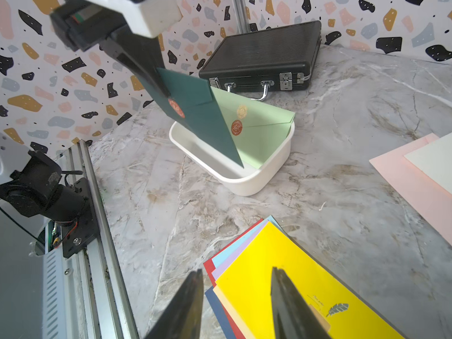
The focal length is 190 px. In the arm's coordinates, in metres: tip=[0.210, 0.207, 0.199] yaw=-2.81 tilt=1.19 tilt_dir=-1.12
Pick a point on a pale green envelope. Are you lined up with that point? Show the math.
Pale green envelope: at (266, 123)
Going straight down, the gripper lands at: (278, 318)
Offset right in the image ≈ 0.019 m (measured in the arm's xy plane; from this camera angle, the point appears left of the landing spot)
Offset up in the image ≈ 0.258 m
Image right, in the arm's axes = (cos(yaw), sin(yaw)) = (cos(-2.81), sin(-2.81)) = (-0.946, -0.326)
Image up, in the arm's axes = (-sin(yaw), cos(yaw)) = (0.326, -0.946)
Move = offset right × image right + offset up × image up = 0.019 × (-0.946, -0.326) + 0.258 × (0.326, -0.946) = (0.066, -0.250) m
New position = tip + move = (0.210, 0.207) + (0.066, -0.250) = (0.276, -0.043) m
Length of the move = √(0.066² + (-0.250)²) = 0.259 m
Lined up (within 0.02 m)? 0.259 ≥ 0.02, so no
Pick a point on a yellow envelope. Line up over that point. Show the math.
Yellow envelope: at (244, 283)
Going straight down, the gripper lands at: (278, 318)
Offset right in the image ≈ -0.040 m
Offset up in the image ≈ 0.034 m
Image right, in the arm's axes = (cos(yaw), sin(yaw)) = (cos(-2.81), sin(-2.81)) = (-0.946, -0.326)
Image up, in the arm's axes = (-sin(yaw), cos(yaw)) = (0.326, -0.946)
Move = offset right × image right + offset up × image up = -0.040 × (-0.946, -0.326) + 0.034 × (0.326, -0.946) = (0.049, -0.019) m
New position = tip + move = (0.210, 0.207) + (0.049, -0.019) = (0.259, 0.188) m
Length of the move = √(0.049² + (-0.019)²) = 0.053 m
Lined up before the move (within 0.02 m)? 0.053 ≥ 0.02, so no
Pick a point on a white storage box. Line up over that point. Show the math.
White storage box: at (245, 181)
Going straight down, the gripper lands at: (278, 318)
Offset right in the image ≈ -0.022 m
Offset up in the image ≈ 0.147 m
Image right, in the arm's axes = (cos(yaw), sin(yaw)) = (cos(-2.81), sin(-2.81)) = (-0.946, -0.326)
Image up, in the arm's axes = (-sin(yaw), cos(yaw)) = (0.326, -0.946)
Move = offset right × image right + offset up × image up = -0.022 × (-0.946, -0.326) + 0.147 × (0.326, -0.946) = (0.069, -0.132) m
New position = tip + move = (0.210, 0.207) + (0.069, -0.132) = (0.279, 0.075) m
Length of the move = √(0.069² + (-0.132)²) = 0.149 m
Lined up before the move (within 0.02 m)? 0.149 ≥ 0.02, so no
